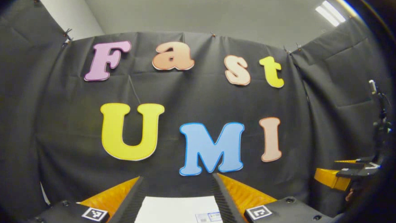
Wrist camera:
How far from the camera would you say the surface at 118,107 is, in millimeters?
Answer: 673 mm
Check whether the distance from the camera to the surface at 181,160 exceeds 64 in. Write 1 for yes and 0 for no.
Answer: 0
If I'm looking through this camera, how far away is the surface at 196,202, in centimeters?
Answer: 51.0 cm
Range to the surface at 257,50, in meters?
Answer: 1.084 m
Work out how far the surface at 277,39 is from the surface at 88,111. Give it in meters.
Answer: 3.026 m
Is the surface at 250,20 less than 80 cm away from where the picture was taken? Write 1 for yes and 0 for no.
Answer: 0
